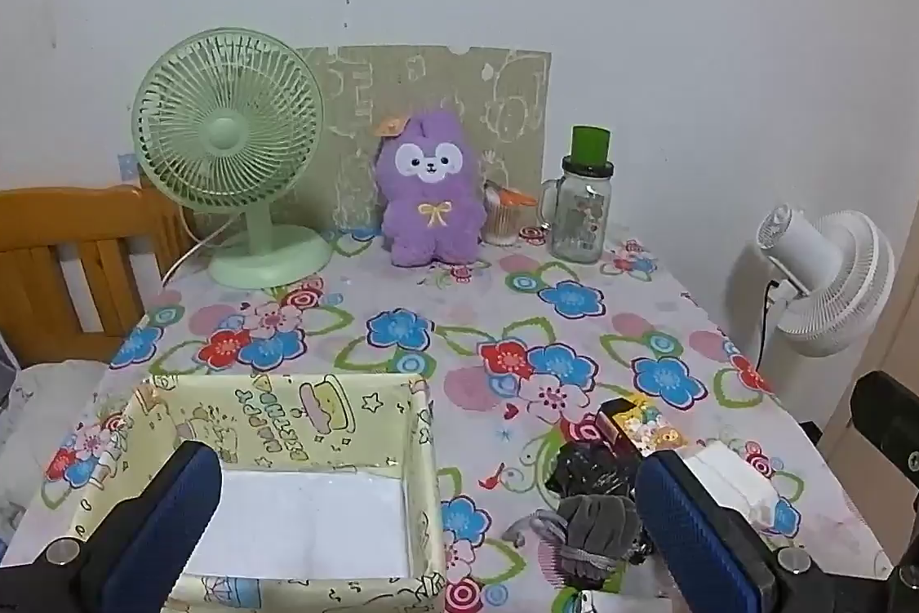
Does a push to the left in the image carry the green fan located at (227, 109) away from or toward the purple plush toy?
Answer:
Away from
The arm sets a ruler down so it separates the green fan located at (227, 109) from the purple plush toy. Which side of the ruler is the green fan located at (227, 109) on in the image, left or right?
Answer:
Left
If the picture were mirrored top-to-bottom, would the purple plush toy then sit nearer the top edge than the white fan located at (839, 264)?
Answer:
No
To set a cup down as far from the white fan located at (839, 264) as possible, which side of the image should it go on, left or right?
Answer:
Left
